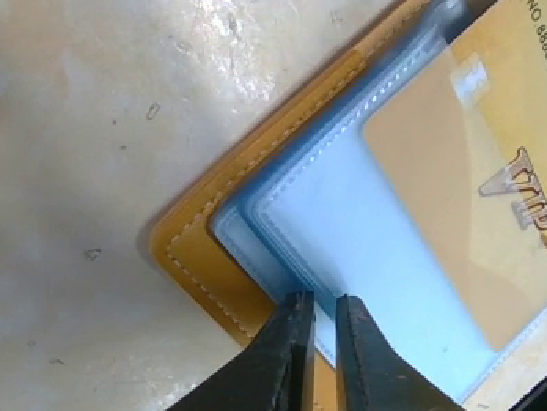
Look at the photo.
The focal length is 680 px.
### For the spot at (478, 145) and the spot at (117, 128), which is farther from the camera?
The spot at (478, 145) is deeper.

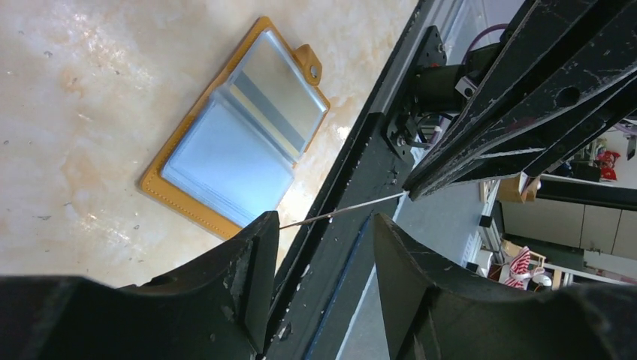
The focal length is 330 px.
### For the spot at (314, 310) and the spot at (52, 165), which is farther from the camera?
The spot at (314, 310) is deeper.

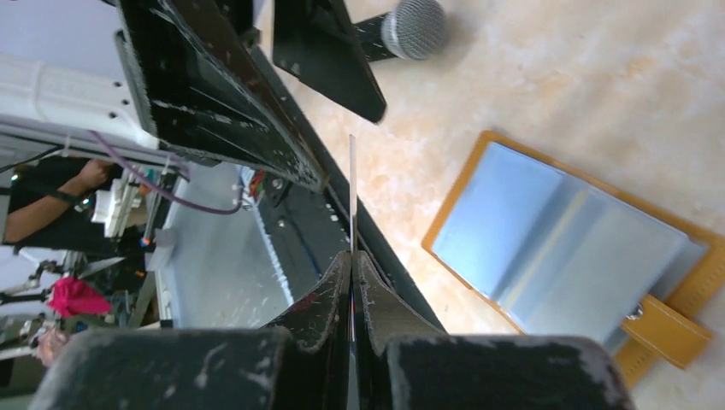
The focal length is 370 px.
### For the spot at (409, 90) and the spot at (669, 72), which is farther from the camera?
The spot at (409, 90) is deeper.

